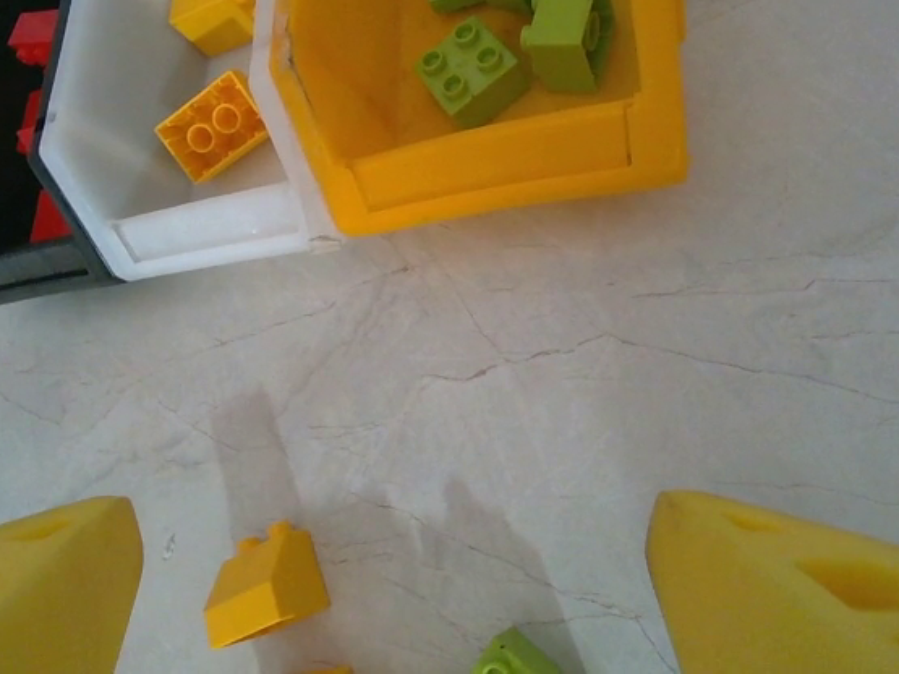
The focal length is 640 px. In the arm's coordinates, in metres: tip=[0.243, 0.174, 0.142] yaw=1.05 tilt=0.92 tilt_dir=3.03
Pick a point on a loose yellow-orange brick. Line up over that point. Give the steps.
Loose yellow-orange brick: at (268, 585)
Spot straight below the gripper: (580, 524)
Offset right in the picture ≈ -0.098 m
Offset up in the picture ≈ -0.020 m
Picture right, in the arm's axes = (cos(yaw), sin(yaw)) = (cos(1.05), sin(1.05)) = (0.498, 0.867)
Picture up, in the arm's axes = (-sin(yaw), cos(yaw)) = (-0.867, 0.498)
Move = offset right · picture right + offset up · picture up = -0.098 · (0.498, 0.867) + (-0.020) · (-0.867, 0.498) = (-0.031, -0.095) m
Target = tip + move = (0.243, 0.174) + (-0.031, -0.095) = (0.212, 0.079) m
Distance to move = √((-0.031)² + (-0.095)²) = 0.100 m
Already lined up (within 0.02 m)? 0.100 ≥ 0.02, so no
